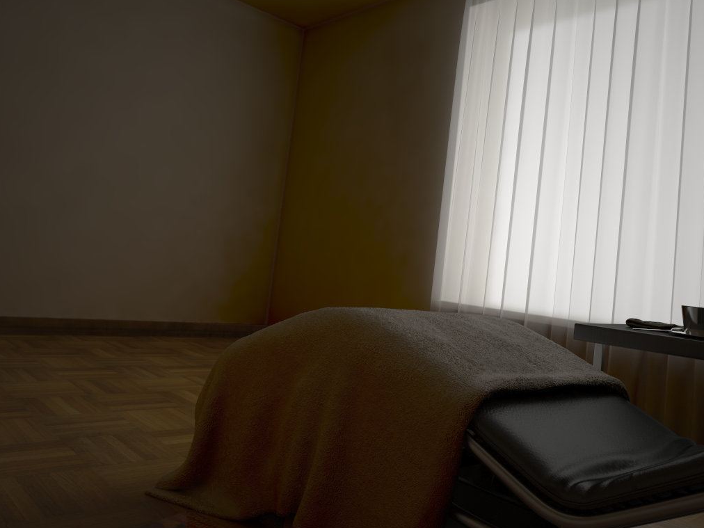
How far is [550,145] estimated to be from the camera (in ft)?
9.81

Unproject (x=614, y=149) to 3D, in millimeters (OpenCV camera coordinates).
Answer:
(1200, -521, 2773)

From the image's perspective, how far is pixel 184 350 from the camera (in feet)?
12.3

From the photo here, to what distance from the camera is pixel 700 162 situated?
8.23ft

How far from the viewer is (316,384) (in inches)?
50.0

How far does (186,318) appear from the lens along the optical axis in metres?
4.35

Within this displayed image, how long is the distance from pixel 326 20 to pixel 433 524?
425 cm

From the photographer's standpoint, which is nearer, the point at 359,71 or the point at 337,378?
the point at 337,378

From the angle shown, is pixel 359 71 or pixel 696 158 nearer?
pixel 696 158

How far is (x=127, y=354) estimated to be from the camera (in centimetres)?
338

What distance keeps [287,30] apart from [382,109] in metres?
1.27

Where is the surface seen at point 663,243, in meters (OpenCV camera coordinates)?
(1.31, -0.09, 2.59)

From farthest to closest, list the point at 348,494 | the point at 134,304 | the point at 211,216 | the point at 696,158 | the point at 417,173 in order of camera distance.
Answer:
1. the point at 211,216
2. the point at 134,304
3. the point at 417,173
4. the point at 696,158
5. the point at 348,494

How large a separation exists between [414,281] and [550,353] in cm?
229

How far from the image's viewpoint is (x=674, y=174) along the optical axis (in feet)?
8.47

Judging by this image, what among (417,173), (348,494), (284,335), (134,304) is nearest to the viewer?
(348,494)

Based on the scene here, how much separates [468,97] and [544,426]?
2636mm

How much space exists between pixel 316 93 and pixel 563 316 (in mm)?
2631

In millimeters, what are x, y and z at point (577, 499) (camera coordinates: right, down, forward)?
(320, 333, 906)

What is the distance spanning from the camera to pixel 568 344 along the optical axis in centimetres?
285

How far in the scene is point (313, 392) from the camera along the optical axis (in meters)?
1.27

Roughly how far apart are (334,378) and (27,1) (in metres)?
3.42
